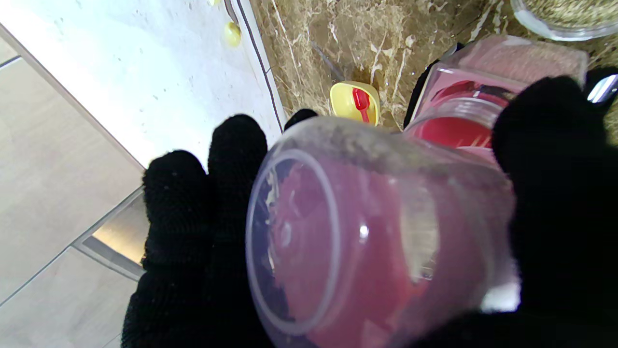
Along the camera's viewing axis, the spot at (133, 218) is 43.7 centimeters out.
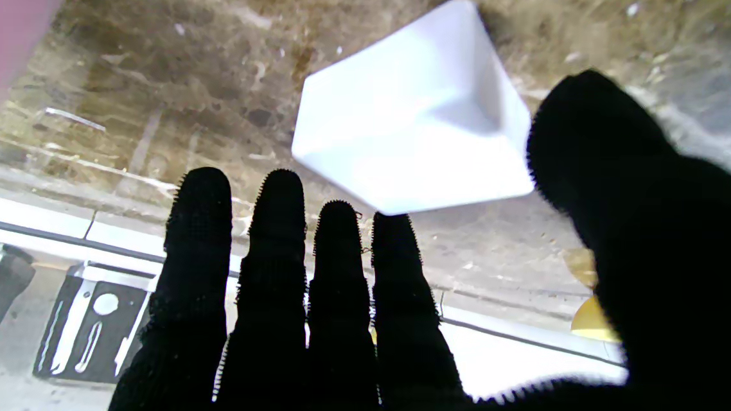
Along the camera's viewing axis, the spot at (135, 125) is 16.0 centimeters out.
